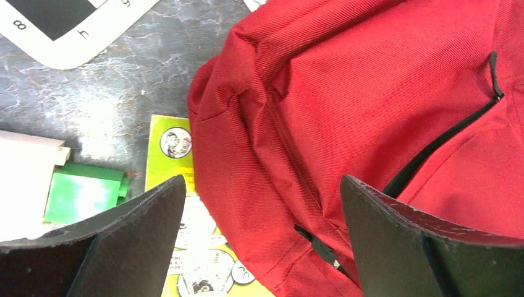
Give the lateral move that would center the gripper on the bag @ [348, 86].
right: 0.064 metres

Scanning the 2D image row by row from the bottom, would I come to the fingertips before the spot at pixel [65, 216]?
nope

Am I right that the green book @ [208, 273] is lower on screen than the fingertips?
yep

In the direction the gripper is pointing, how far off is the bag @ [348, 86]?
roughly 0.082 metres

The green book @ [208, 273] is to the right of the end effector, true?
nope

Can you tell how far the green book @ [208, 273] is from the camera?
roughly 0.222 metres

